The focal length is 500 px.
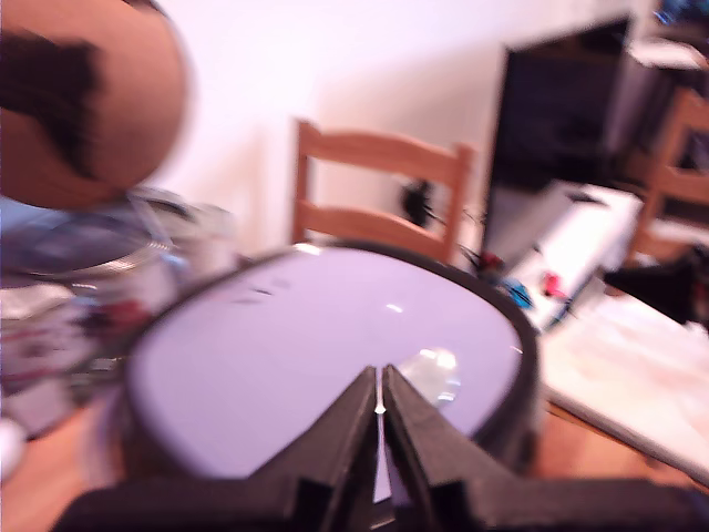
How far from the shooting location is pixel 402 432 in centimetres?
9.5

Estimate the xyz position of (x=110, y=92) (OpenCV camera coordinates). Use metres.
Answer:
(-0.211, -0.145, 0.428)

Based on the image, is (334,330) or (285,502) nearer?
(285,502)

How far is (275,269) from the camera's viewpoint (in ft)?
1.240

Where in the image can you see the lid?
(441, 375)

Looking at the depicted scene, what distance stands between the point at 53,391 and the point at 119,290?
0.104m

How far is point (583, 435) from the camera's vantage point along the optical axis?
1.569 feet

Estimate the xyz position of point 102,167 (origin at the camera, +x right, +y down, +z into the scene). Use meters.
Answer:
(-0.234, -0.087, 0.460)

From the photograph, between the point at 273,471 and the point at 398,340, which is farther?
the point at 398,340

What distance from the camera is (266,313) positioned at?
33.3 cm

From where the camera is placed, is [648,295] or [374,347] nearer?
[374,347]

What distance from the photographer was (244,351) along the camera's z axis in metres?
0.301

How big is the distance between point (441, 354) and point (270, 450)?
0.362 ft

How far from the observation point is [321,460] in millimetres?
85

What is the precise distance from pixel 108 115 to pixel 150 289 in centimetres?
16.9

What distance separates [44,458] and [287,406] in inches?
11.74

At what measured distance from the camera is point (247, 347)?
11.97 inches

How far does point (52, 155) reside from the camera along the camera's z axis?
0.431m
